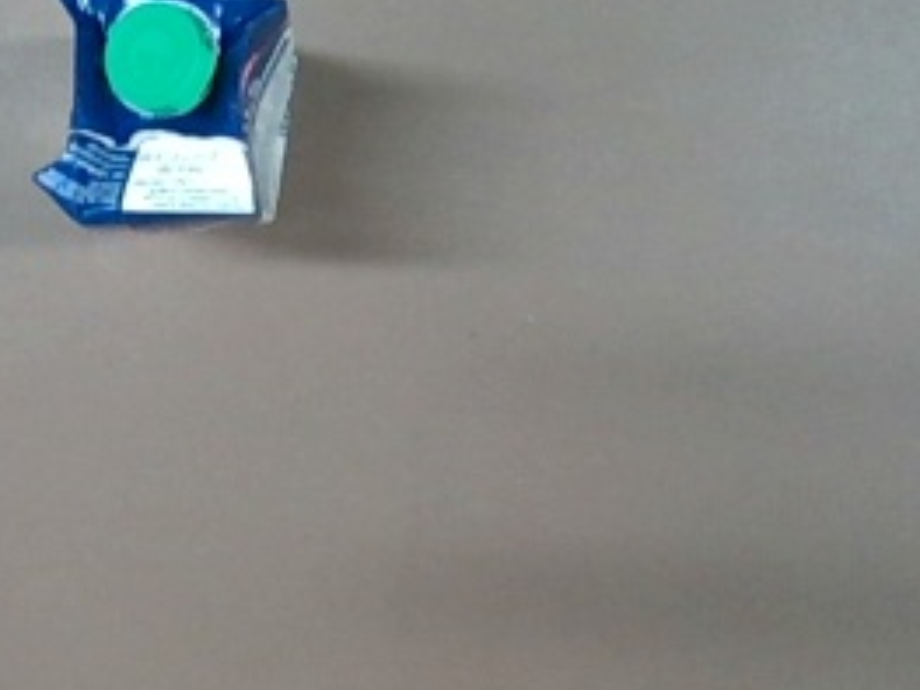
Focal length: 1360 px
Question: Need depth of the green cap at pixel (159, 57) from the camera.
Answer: 0.379 m.

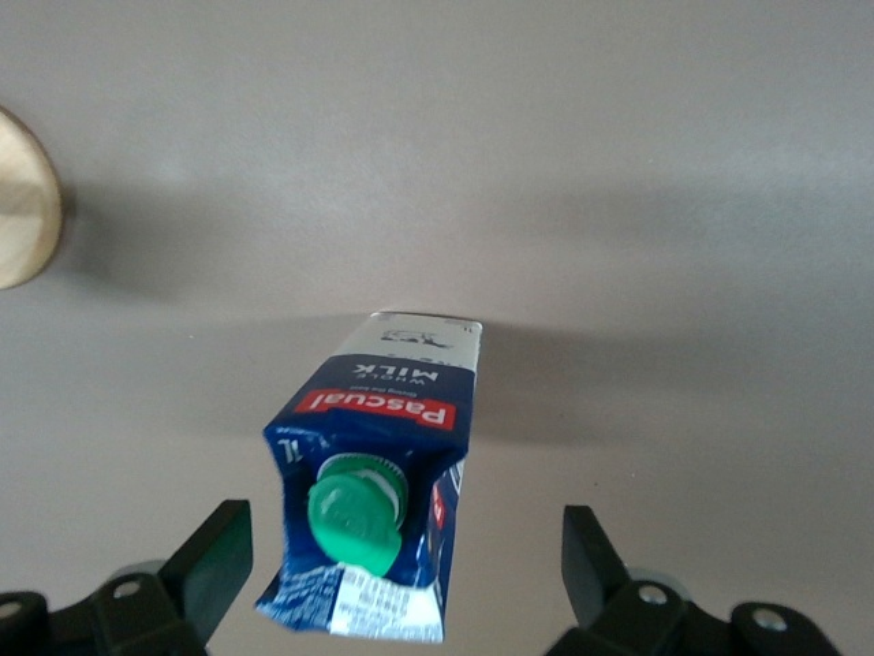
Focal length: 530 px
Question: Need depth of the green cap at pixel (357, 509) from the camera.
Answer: 0.159 m.

